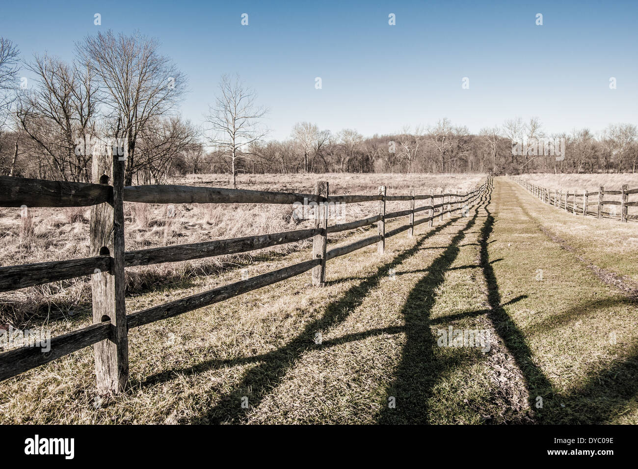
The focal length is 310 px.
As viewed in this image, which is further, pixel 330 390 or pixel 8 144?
pixel 8 144

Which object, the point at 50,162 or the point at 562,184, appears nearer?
the point at 50,162

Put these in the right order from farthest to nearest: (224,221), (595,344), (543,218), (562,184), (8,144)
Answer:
(562,184) → (8,144) → (543,218) → (224,221) → (595,344)

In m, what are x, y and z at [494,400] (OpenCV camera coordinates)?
(1.38, 1.31, 2.44)

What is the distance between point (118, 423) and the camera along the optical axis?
2.21 metres

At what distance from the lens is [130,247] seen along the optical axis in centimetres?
639

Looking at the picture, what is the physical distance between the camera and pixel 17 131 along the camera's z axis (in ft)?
65.4

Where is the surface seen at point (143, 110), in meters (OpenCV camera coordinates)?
(-12.68, -8.94, 22.39)

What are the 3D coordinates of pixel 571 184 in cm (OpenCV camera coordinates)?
(3085, -604, 3778)

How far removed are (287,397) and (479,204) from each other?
22.7 m

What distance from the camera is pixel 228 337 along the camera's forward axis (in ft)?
11.5

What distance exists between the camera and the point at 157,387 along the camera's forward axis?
260cm

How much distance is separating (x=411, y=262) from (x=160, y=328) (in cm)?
490

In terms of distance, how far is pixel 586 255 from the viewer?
659cm

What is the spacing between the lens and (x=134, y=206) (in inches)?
413

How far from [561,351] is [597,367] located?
31 cm

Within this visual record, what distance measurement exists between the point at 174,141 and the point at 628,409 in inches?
961

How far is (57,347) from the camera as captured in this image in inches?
79.9

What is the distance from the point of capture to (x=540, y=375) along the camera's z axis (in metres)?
2.72

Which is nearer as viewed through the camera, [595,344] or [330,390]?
[330,390]

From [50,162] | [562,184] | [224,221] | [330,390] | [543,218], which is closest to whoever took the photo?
[330,390]
